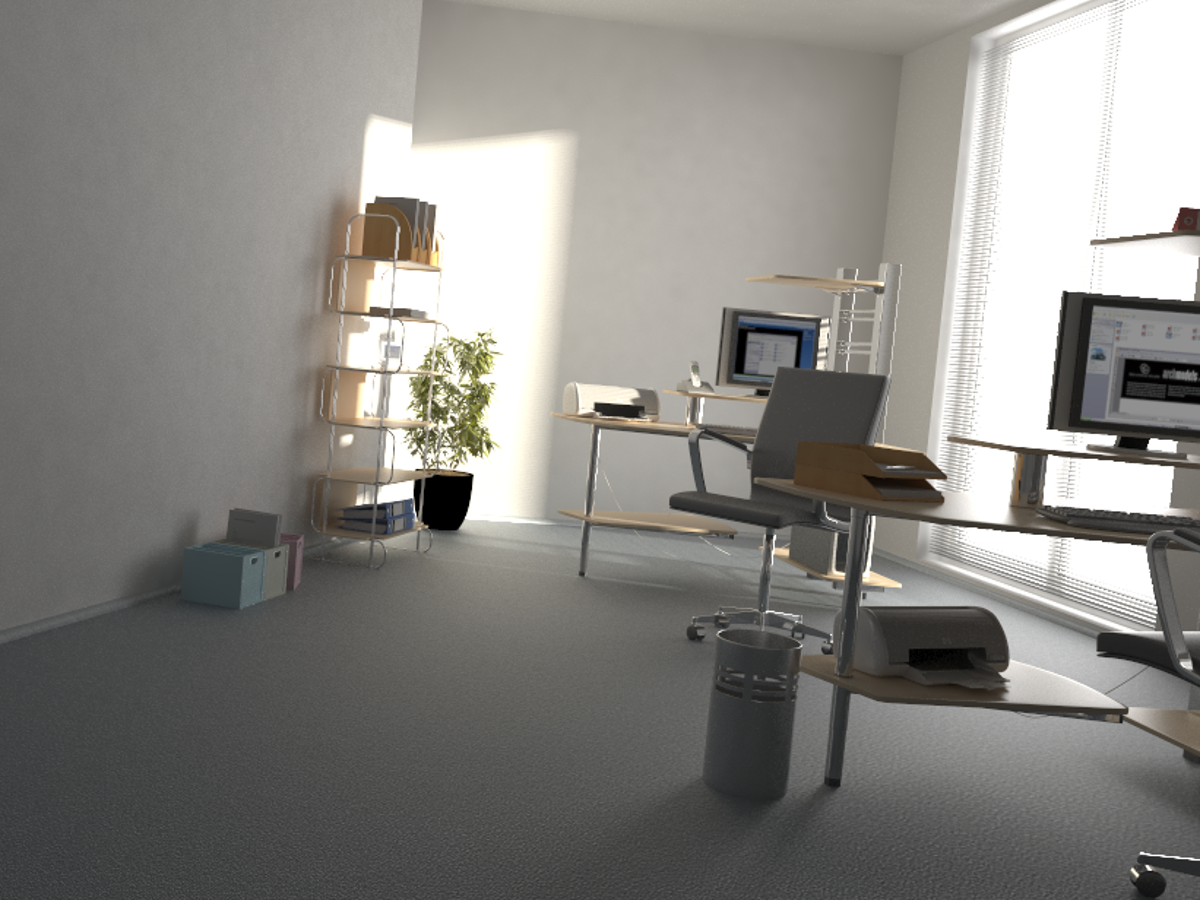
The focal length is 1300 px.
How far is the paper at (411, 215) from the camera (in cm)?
598.1
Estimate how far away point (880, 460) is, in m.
3.362
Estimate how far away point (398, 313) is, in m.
6.106
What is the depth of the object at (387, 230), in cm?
596.2
